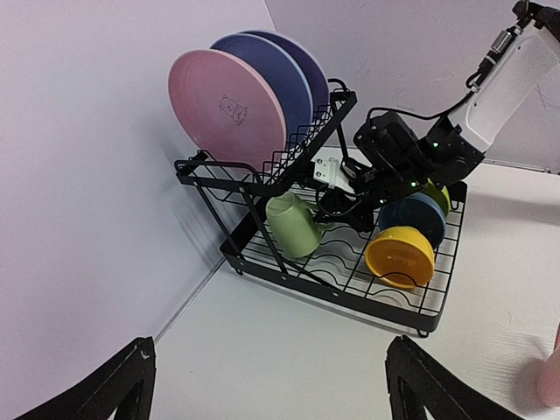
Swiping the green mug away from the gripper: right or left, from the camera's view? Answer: right
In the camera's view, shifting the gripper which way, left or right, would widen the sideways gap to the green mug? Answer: left
